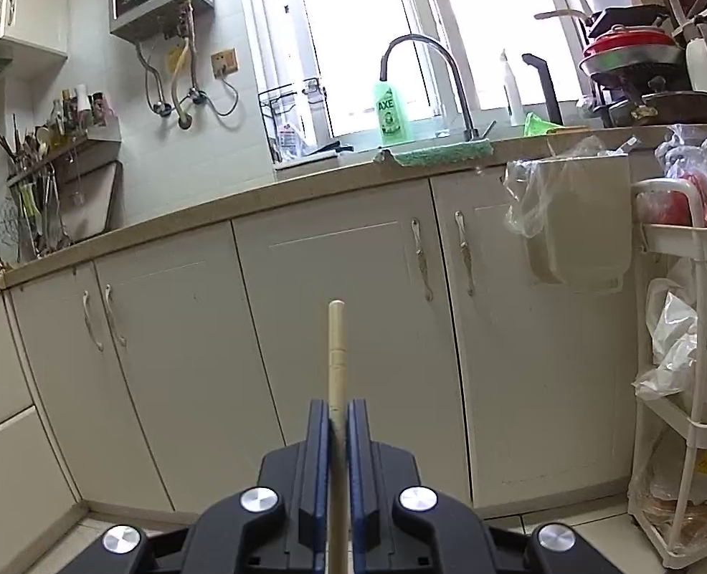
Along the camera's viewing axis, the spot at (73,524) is 0.986 metres out.
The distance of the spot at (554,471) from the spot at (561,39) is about 1.337 metres.
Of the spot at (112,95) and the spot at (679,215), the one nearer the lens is the spot at (679,215).
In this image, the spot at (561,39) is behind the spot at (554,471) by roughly 0.425 metres.
